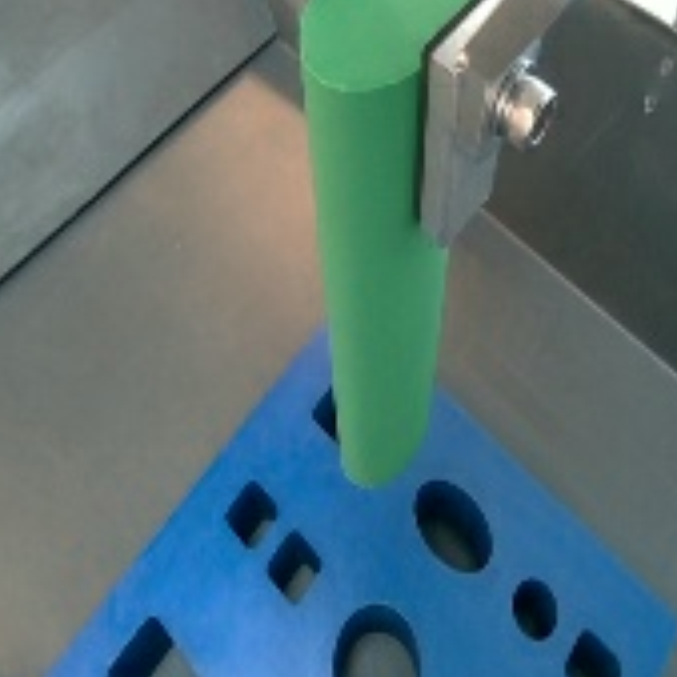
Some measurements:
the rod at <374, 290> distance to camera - 148 mm.
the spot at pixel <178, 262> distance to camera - 480 mm.
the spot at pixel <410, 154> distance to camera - 122 mm.
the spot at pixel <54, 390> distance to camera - 442 mm.
